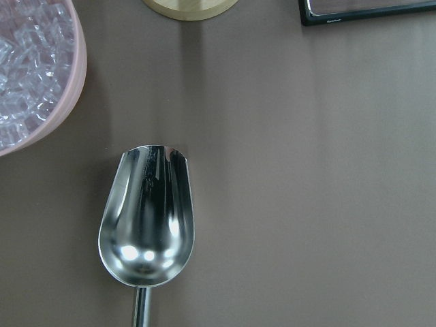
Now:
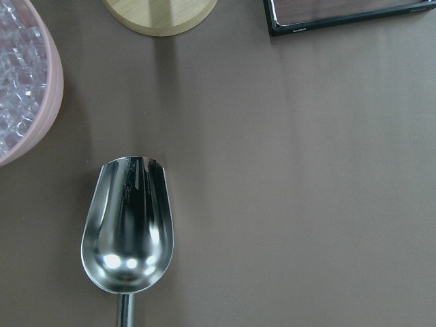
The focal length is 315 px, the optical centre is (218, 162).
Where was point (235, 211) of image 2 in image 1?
[256, 207]
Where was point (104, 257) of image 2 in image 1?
[121, 248]
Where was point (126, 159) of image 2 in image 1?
[147, 147]
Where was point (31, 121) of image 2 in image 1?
[54, 104]
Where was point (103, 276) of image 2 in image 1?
[119, 267]
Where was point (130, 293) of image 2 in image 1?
[147, 287]
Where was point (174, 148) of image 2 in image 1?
[197, 138]
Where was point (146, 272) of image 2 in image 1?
[163, 265]
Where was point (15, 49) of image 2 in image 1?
[36, 26]
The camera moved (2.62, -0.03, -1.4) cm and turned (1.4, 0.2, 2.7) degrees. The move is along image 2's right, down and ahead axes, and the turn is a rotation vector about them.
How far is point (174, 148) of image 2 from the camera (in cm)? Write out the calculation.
Same point in image 1: (197, 138)
Lens distortion: small
Corrected for the turn = (197, 138) rotated by (-1.4, -0.2, -2.7) degrees = (195, 147)
Parallax in x = 195 - 174 = 21 px
Pixels from centre = 195 - 218 = -23 px
Depth = (focal length × move right - pixels from centre × move ahead) / parallax = (315 × 2.62 - (-23) × (-1.4)) / 21 = (825.3 - 32.2) / 21 = 793.1 / 21 = 37.8 cm
